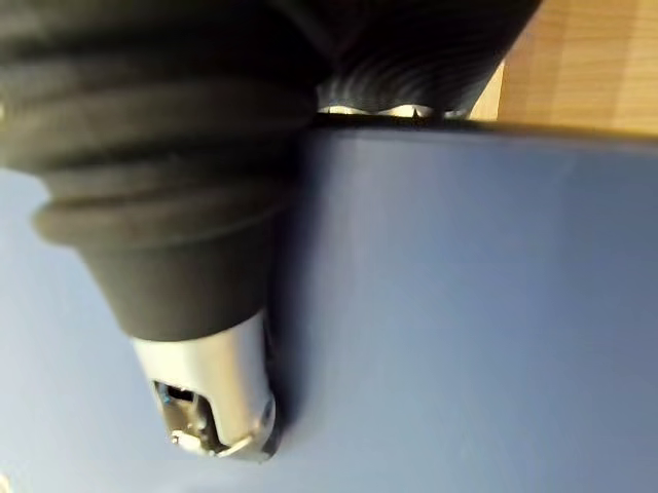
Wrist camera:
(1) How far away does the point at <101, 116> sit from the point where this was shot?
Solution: 66 millimeters
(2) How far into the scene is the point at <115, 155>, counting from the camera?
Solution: 68 millimeters
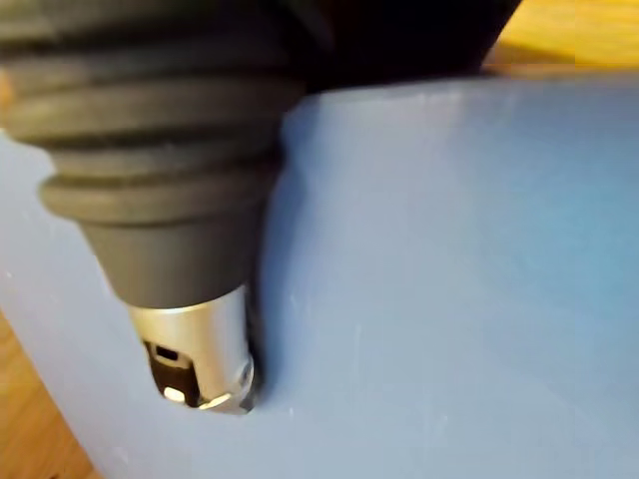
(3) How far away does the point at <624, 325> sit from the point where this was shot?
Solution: 94 millimeters
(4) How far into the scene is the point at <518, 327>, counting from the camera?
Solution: 110 millimeters
